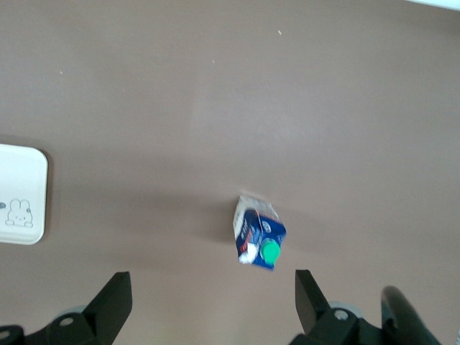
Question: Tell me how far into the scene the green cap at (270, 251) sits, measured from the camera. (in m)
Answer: 0.454 m

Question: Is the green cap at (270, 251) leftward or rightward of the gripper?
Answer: Right

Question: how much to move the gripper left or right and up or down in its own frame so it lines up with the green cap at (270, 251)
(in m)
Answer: Right: 0.077 m and down: 0.100 m

